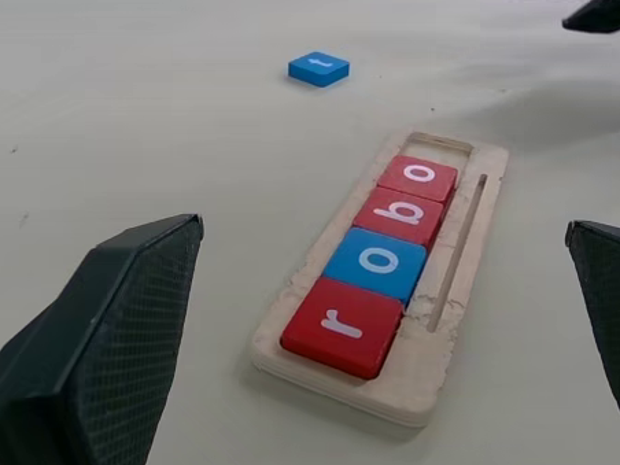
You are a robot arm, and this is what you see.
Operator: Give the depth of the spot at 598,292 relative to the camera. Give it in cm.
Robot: Close to 8.8cm.
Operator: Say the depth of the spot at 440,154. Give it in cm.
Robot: I'd estimate 29.7cm.
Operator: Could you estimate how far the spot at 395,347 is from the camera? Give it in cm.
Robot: Roughly 18.5cm from the viewpoint.
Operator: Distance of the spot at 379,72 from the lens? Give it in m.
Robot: It's about 0.400m away.
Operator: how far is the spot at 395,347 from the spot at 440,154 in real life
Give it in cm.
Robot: It comes to 14.6cm.
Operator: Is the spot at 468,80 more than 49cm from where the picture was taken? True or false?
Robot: false
